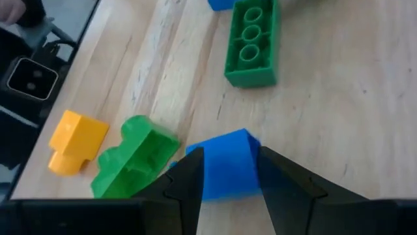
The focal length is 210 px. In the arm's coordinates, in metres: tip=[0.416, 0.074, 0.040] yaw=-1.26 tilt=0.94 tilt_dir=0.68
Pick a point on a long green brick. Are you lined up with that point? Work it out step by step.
Long green brick: pixel (251, 42)
Where the gripper would land if it went straight down: (231, 155)
Error right in the picture ≈ 0.017 m
Error up in the picture ≈ 0.076 m
Picture right, in the arm's axes = (cos(yaw), sin(yaw)) = (cos(-1.26), sin(-1.26)) = (0.306, -0.952)
Picture up, in the arm's axes = (-sin(yaw), cos(yaw)) = (0.952, 0.306)
Move = error right * picture right + error up * picture up = 0.017 * (0.306, -0.952) + 0.076 * (0.952, 0.306) = (0.078, 0.007) m
New position = tip + move = (0.416, 0.074) + (0.078, 0.007) = (0.494, 0.081) m
Length of the move = sqrt(0.078^2 + 0.007^2) = 0.078 m
Lined up (within 0.02 m)? 0.078 >= 0.02, so no
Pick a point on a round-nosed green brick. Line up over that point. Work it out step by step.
Round-nosed green brick: pixel (134, 162)
Where the gripper would land if it went straight down: (231, 155)
Error right in the picture ≈ -0.073 m
Error up in the picture ≈ 0.007 m (as if seen from straight overhead; perspective puts the point's pixel below the landing spot)
Picture right, in the arm's axes = (cos(yaw), sin(yaw)) = (cos(-1.26), sin(-1.26)) = (0.306, -0.952)
Picture up, in the arm's axes = (-sin(yaw), cos(yaw)) = (0.952, 0.306)
Move = error right * picture right + error up * picture up = -0.073 * (0.306, -0.952) + 0.007 * (0.952, 0.306) = (-0.016, 0.072) m
New position = tip + move = (0.416, 0.074) + (-0.016, 0.072) = (0.400, 0.146) m
Length of the move = sqrt((-0.016)^2 + 0.072^2) = 0.074 m
Lined up before moving (within 0.02 m)? 0.074 >= 0.02, so no
